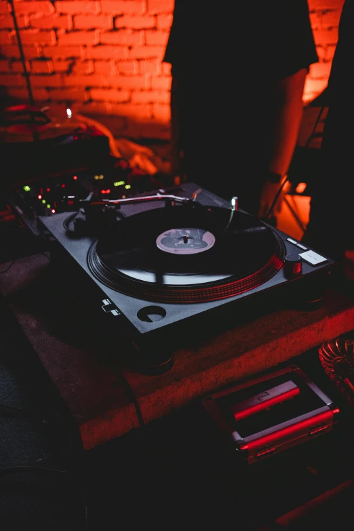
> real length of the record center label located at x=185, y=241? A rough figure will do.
4 inches
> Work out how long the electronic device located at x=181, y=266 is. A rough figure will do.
18 inches
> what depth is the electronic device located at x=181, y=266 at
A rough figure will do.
37 inches
